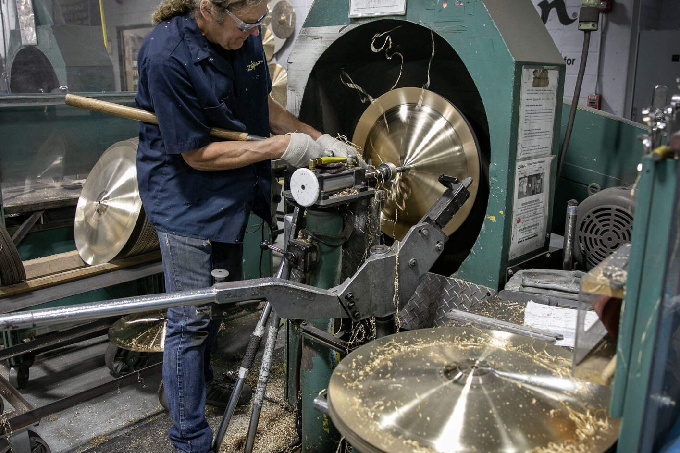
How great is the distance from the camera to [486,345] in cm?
125

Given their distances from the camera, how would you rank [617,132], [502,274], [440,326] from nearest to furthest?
[440,326]
[502,274]
[617,132]

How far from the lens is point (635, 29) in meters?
3.83

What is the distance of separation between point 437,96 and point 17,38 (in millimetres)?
3501

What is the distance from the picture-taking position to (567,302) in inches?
61.4

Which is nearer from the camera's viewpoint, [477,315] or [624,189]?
[477,315]

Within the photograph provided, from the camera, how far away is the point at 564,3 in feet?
13.2

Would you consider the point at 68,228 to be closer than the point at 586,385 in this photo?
No

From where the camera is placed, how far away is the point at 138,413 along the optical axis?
2454 millimetres

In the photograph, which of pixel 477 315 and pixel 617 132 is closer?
pixel 477 315

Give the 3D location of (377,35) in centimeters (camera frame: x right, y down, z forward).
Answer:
(13, -68, 202)

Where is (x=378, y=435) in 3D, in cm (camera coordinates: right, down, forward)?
(7, 35, 96)

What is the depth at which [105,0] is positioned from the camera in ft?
14.1

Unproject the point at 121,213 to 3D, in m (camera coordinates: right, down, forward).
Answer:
(-0.98, -0.06, 2.59)

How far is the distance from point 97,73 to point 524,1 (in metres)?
3.23

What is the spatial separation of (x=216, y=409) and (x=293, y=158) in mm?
1201

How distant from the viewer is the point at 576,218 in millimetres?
1858

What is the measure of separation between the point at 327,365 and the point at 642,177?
1119 millimetres

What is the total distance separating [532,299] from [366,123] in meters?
0.92

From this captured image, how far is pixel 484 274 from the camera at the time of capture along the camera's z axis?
1708 millimetres

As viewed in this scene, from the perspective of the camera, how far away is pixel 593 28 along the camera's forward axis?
2226 mm

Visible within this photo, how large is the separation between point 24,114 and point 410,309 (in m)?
2.46

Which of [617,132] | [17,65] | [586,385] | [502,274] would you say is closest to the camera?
[586,385]
